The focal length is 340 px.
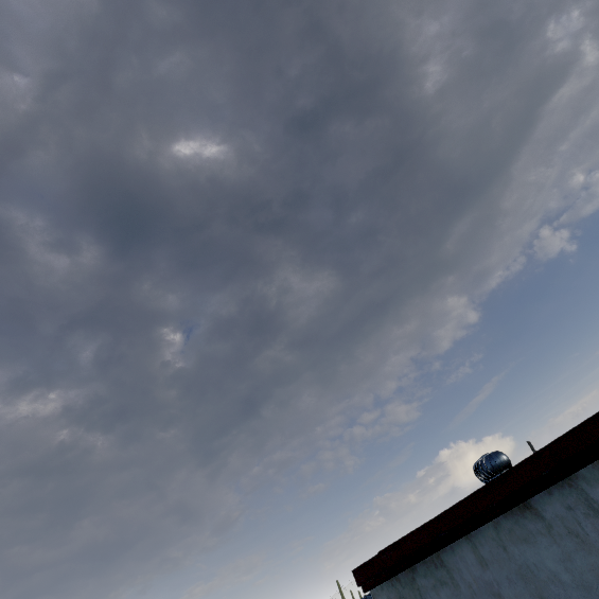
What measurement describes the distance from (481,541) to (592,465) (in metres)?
1.35

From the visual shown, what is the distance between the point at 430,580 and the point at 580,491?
197 centimetres

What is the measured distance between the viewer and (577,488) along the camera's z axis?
10.0 feet

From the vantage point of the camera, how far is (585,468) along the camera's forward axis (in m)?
3.03

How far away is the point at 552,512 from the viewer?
317 centimetres

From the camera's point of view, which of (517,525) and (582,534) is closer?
(582,534)

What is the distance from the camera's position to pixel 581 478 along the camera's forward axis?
3.04m

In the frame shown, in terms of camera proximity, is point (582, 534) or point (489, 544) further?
point (489, 544)

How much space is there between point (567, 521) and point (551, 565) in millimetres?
432

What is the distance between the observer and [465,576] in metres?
3.66

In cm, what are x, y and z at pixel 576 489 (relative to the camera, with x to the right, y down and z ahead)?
(240, 164, 306)

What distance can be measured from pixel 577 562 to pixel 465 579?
1.12 meters

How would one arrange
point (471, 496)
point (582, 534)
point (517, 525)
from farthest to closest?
1. point (471, 496)
2. point (517, 525)
3. point (582, 534)

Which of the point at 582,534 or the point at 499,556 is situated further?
the point at 499,556

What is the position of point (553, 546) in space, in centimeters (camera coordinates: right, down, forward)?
(225, 217, 313)

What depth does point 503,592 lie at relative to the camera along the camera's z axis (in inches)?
133

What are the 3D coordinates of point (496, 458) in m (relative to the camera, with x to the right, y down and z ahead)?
(3.17, 2.54, 5.63)

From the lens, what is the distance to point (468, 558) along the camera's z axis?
366 centimetres

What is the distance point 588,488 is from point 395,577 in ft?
8.23

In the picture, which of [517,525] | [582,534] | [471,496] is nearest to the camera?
[582,534]

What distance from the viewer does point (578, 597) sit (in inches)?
117

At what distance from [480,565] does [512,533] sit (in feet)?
1.69

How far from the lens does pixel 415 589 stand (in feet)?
13.3
